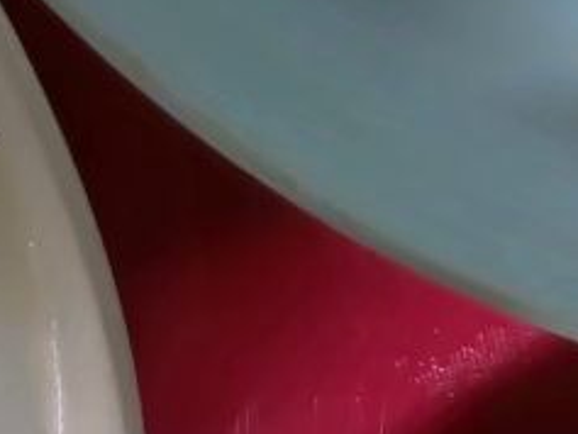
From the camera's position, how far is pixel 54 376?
9.0 centimetres

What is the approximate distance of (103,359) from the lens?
8.8 cm

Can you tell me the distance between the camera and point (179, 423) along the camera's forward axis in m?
0.097

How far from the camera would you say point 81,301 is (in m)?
0.087
